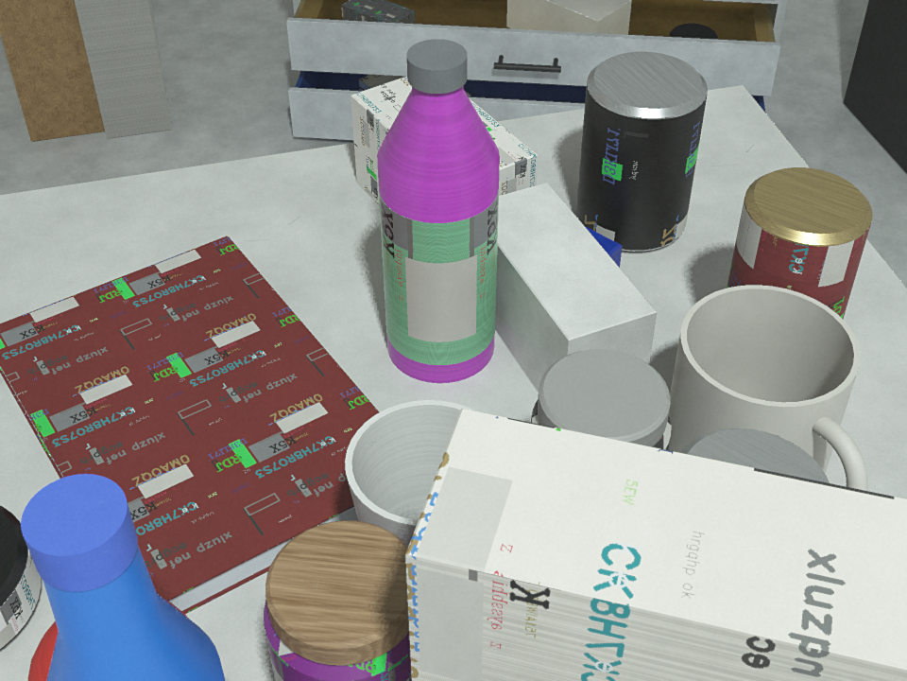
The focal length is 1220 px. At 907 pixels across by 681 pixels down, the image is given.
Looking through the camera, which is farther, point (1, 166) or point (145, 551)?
point (1, 166)

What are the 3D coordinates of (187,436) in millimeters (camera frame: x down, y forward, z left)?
(52, 661, 144)

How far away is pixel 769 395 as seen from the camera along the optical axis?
682 millimetres

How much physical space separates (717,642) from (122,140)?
203.6 centimetres

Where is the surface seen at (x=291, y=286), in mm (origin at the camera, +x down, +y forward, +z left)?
(-35, 778, 103)

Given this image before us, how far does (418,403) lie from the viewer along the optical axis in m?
0.558

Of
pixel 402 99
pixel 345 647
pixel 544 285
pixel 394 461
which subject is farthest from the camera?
pixel 402 99

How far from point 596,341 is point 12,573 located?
1.034 feet

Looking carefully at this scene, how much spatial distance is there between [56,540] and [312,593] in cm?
14.2

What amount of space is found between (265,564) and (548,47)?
1.581 metres

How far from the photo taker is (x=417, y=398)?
2.314 feet

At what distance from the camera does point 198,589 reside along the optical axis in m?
0.597

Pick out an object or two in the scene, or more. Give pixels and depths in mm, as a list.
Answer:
- mug (767, 365): 669 mm
- jar (339, 605): 464 mm

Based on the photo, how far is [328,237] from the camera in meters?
0.813

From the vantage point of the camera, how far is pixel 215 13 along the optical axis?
2.546 m

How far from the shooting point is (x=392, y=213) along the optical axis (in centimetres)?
64.2

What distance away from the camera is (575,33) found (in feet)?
6.686

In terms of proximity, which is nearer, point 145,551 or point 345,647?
point 345,647
